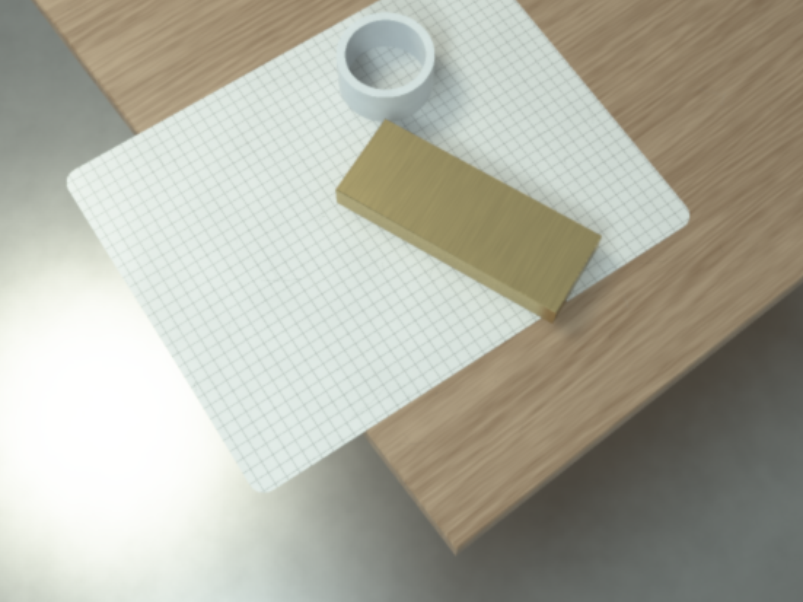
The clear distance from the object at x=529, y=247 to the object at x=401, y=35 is 1.2 centimetres.
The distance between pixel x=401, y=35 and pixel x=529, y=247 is 25.0 centimetres.
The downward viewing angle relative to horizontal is 69 degrees.
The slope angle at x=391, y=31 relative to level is 90 degrees.
